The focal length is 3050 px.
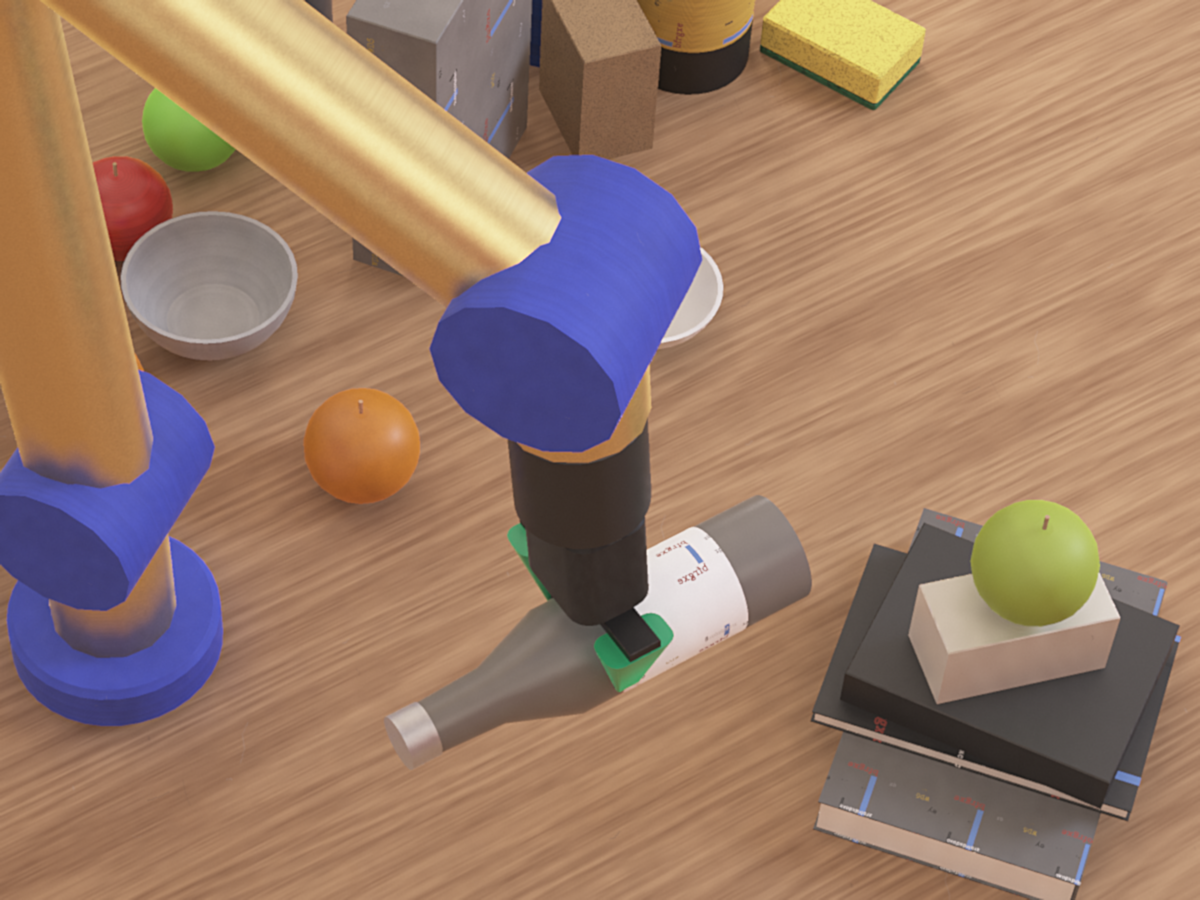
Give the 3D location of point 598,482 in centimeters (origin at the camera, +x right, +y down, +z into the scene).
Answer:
(-0.1, 1.5, 142.8)

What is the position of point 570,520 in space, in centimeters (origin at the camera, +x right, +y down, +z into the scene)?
(-1.4, 3.3, 144.7)

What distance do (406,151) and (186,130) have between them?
0.66m

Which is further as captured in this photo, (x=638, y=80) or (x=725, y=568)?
(x=638, y=80)

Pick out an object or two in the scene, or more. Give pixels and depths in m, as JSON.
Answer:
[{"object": "bowl", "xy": [209, 284], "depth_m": 1.934}]

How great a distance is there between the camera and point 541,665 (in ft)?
5.05

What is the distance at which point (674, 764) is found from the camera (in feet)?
5.69

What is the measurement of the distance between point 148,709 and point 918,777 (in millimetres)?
435

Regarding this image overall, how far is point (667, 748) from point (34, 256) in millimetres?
492

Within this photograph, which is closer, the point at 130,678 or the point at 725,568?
the point at 725,568

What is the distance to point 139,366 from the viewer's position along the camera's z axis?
183.9cm

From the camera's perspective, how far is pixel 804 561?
1583mm

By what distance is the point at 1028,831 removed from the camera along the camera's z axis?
1.68 m

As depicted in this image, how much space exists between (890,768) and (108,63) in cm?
75.0

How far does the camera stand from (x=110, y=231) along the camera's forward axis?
1.91 meters

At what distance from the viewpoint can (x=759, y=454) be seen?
73.81 inches

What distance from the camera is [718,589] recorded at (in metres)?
1.57

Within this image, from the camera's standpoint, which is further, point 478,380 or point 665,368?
point 665,368
